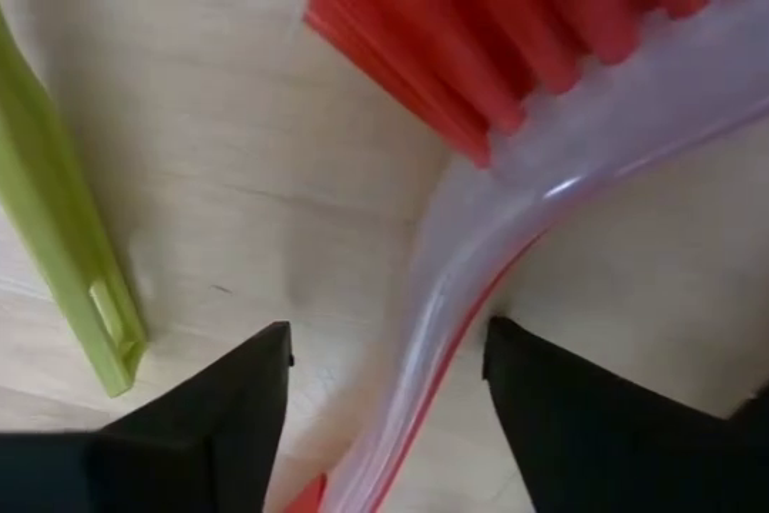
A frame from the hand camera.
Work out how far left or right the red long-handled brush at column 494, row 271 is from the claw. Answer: 1.9 cm right
